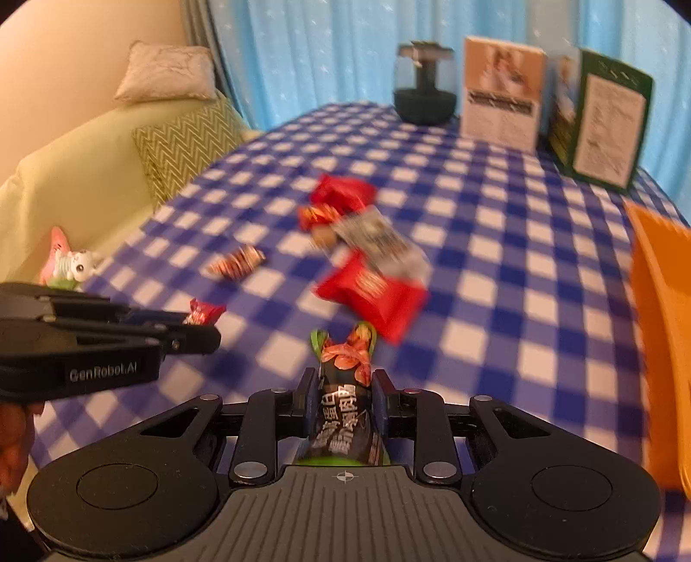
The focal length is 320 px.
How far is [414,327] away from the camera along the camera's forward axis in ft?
0.74

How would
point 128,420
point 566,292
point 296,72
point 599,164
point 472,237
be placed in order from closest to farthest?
point 128,420 < point 566,292 < point 472,237 < point 599,164 < point 296,72

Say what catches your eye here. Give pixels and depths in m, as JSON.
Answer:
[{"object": "small toy", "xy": [69, 264], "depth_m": 0.806}]

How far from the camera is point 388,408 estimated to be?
0.319ft

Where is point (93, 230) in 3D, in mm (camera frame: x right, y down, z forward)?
(-983, -267, 972)

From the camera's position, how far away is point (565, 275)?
24.6 centimetres

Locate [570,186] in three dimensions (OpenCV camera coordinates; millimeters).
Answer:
(316, -155, 351)

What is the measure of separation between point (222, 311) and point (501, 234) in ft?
0.86

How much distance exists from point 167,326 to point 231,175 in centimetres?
35.0

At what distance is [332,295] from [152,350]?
0.449 feet

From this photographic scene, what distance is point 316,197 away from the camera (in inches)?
12.72

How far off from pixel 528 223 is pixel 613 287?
0.12 metres

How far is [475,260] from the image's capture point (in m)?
0.27

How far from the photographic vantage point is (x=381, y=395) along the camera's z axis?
0.355 ft

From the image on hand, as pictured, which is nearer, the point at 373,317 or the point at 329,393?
the point at 329,393

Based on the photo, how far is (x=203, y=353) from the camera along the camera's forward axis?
0.591 ft

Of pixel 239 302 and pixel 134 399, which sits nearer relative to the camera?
pixel 134 399

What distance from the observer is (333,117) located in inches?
23.92
